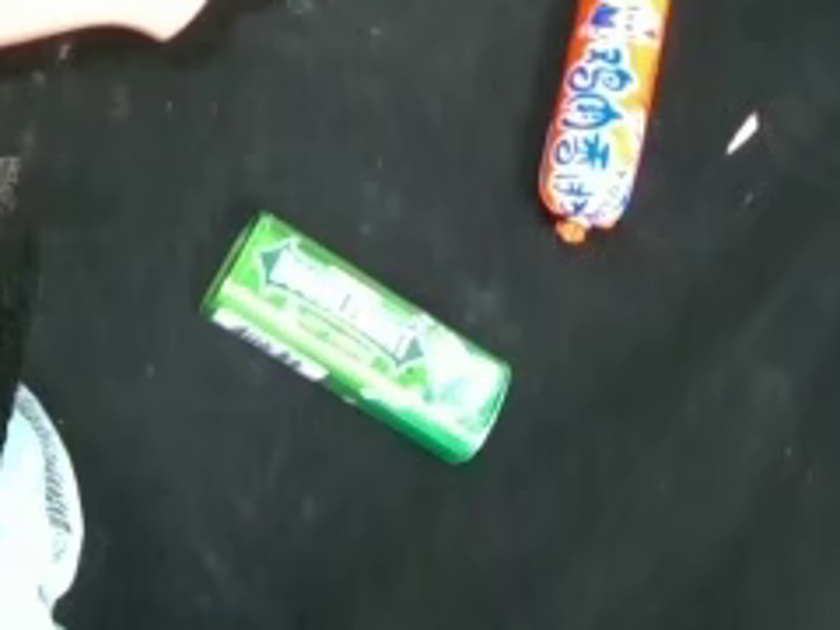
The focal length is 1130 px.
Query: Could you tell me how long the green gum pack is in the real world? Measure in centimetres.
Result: 8.2 cm
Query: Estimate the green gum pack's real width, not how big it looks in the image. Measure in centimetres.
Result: 2.8 cm
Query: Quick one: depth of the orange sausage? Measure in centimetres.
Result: 35.2 cm
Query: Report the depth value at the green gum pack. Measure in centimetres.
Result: 29.0 cm
